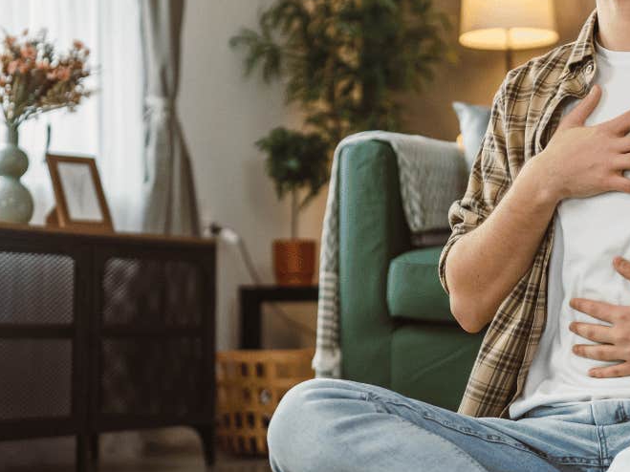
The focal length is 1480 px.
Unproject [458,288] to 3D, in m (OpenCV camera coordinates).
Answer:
(0.15, 0.06, 1.57)

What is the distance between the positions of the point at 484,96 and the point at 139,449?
1.84 metres

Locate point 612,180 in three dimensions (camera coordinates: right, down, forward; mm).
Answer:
(295, -55, 1451)

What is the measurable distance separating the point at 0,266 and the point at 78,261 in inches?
8.7

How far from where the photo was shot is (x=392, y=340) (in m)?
3.07

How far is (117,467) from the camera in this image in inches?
153

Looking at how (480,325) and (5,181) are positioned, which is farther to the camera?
(5,181)

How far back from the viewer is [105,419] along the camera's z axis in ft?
11.6

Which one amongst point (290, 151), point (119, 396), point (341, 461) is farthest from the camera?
point (290, 151)

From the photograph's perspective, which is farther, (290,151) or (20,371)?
(290,151)

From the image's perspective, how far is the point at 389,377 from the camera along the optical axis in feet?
10.1

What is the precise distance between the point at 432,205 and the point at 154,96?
1491 millimetres

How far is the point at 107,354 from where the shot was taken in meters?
3.56

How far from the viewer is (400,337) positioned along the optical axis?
305cm

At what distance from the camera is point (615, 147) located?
4.80ft

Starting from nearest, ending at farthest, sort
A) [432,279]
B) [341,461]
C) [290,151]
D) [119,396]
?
1. [341,461]
2. [432,279]
3. [119,396]
4. [290,151]

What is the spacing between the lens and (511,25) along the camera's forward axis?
15.8 ft

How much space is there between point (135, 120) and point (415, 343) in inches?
63.3

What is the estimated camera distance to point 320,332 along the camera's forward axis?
10.4ft

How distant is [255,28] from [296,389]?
359 centimetres

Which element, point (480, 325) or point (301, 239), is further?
point (301, 239)

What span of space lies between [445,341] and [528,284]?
1461 mm

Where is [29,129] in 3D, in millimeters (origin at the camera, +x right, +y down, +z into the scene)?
(-748, -282, 3946)
